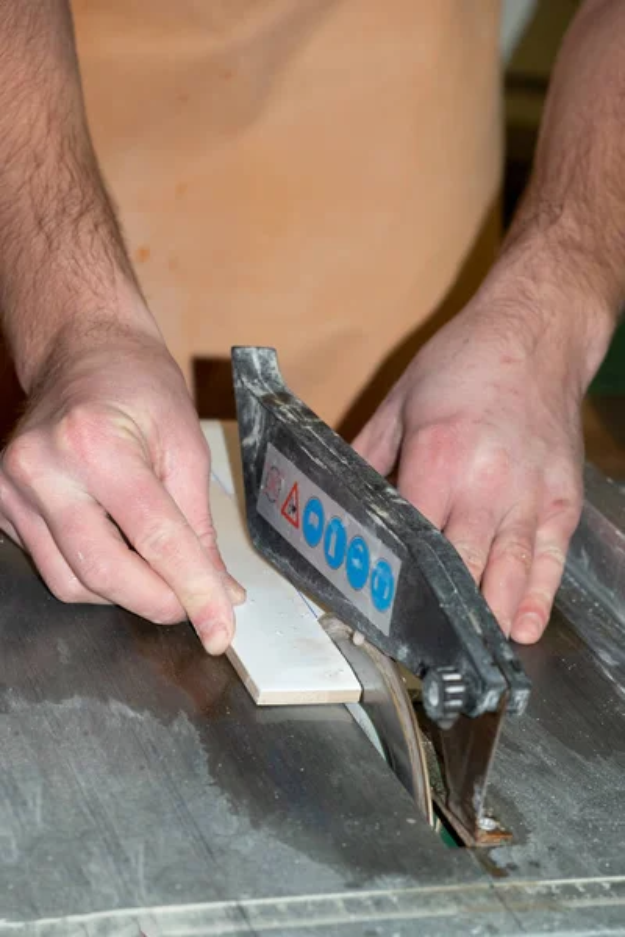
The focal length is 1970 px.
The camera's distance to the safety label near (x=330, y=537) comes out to 36.8 inches.
